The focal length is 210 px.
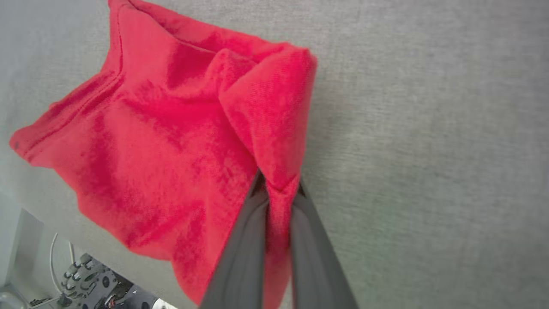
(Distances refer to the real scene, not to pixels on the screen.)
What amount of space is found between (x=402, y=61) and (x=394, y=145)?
5.2cm

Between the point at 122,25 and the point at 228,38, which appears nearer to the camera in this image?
the point at 228,38

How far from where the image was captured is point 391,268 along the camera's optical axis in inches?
4.74

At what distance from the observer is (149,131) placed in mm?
175

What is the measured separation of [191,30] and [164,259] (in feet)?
0.61

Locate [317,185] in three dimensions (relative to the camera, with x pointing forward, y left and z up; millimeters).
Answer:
(134, -28, -21)

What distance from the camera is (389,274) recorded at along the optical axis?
0.12 metres

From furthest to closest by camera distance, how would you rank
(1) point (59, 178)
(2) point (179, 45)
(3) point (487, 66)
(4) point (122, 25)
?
(1) point (59, 178) > (4) point (122, 25) > (2) point (179, 45) > (3) point (487, 66)

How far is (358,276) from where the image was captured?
0.13 meters

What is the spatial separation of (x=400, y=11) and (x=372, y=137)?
0.08 m

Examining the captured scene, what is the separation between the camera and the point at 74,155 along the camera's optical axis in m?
0.19

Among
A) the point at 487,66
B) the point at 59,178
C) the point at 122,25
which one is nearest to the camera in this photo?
the point at 487,66

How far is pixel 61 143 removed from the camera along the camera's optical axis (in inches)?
7.81

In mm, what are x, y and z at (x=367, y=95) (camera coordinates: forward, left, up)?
(129, -58, 35)

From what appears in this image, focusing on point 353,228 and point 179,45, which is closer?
point 353,228

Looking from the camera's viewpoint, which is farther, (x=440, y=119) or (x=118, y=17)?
(x=118, y=17)

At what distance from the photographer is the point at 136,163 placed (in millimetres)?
181

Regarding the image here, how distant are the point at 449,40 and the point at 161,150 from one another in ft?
0.70

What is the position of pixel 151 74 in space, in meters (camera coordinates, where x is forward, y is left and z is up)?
(0.166, 0.098, 0.063)

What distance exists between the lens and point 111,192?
185 millimetres

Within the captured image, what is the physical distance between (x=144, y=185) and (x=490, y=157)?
240 mm

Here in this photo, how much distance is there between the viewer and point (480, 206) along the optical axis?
0.11 metres

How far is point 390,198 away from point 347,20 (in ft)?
0.39
